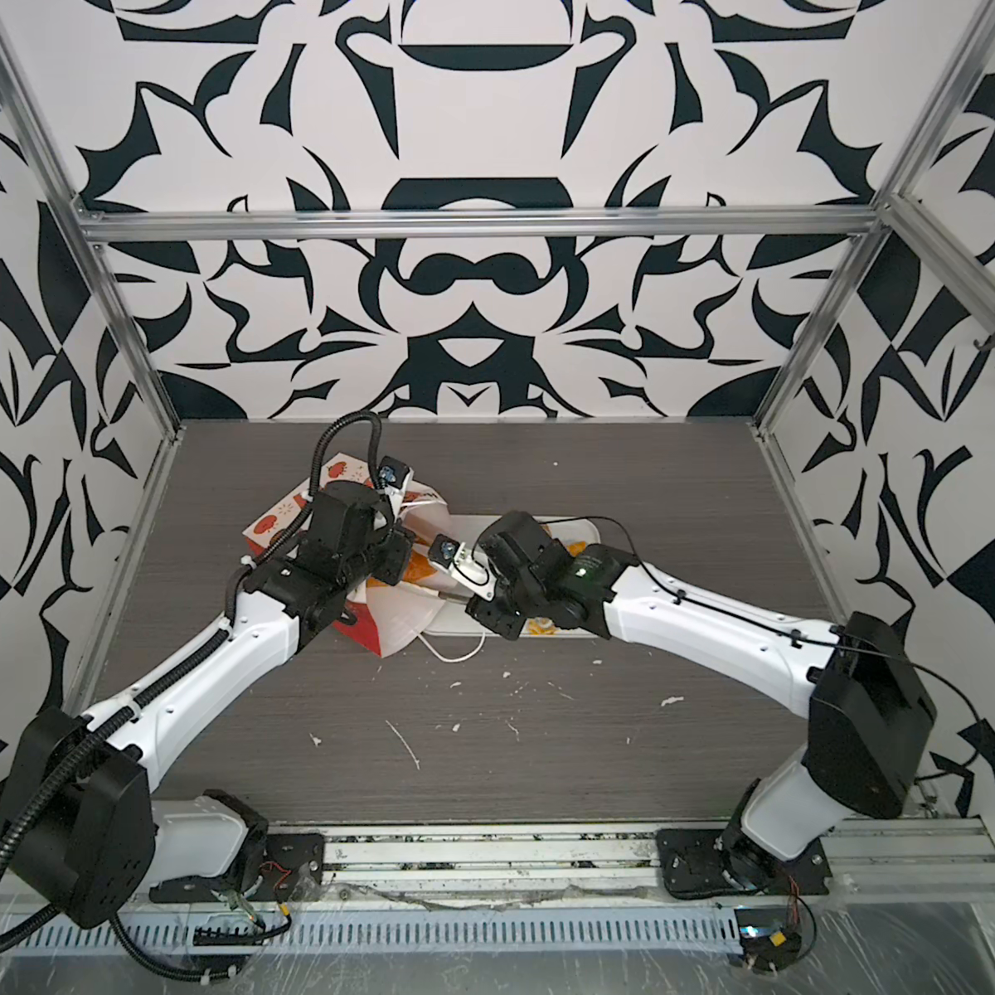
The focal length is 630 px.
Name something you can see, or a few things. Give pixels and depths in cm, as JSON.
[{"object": "small circuit board", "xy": [769, 939], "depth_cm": 71.1}, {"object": "white slotted cable duct", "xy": [455, 928], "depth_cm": 71.5}]
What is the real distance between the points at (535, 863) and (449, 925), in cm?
12.2
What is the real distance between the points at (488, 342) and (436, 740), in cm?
68.0
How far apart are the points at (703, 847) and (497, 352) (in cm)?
81.6
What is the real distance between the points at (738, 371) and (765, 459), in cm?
17.8
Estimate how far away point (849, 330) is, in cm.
105.1
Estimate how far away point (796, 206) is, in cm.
95.4
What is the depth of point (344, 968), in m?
0.689
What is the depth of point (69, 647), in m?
0.952
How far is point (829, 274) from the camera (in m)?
1.030
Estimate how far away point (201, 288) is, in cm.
105.1
